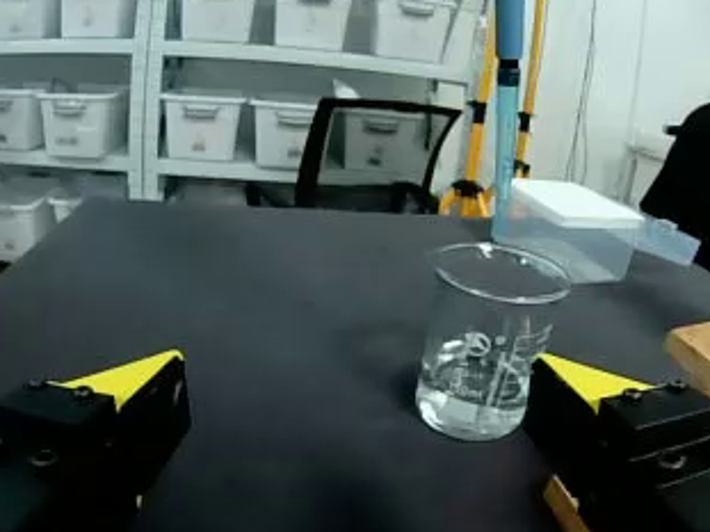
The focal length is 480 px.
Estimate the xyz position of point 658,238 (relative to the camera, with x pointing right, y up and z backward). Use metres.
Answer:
(0.330, 0.019, -0.450)

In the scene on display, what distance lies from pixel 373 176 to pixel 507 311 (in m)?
1.194

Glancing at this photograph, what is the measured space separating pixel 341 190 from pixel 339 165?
97 millimetres

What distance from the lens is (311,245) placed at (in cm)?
43.9

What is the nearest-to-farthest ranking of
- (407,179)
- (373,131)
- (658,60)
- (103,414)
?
(103,414) → (373,131) → (407,179) → (658,60)

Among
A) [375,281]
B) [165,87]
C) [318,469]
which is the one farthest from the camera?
[165,87]

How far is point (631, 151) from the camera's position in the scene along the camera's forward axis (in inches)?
84.30

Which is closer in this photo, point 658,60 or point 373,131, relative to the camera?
point 373,131

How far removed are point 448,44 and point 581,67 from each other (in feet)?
3.073

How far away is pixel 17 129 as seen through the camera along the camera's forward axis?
55.83 inches

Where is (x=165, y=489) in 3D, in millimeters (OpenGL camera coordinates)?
(-76, -93, -171)

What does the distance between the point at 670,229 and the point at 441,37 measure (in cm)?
132.9

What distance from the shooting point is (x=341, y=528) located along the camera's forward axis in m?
0.168

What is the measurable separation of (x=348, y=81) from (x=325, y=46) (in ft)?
1.216

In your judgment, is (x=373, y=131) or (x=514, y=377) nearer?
(x=514, y=377)

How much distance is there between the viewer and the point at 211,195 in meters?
1.823

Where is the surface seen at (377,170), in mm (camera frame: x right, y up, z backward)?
(64, 268, -1328)

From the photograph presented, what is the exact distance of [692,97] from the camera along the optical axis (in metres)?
2.352

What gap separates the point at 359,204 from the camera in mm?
1412

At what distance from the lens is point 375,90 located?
6.323 ft

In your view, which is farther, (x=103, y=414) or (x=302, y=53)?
(x=302, y=53)

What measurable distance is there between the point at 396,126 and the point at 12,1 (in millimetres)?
1486

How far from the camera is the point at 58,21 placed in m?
1.397
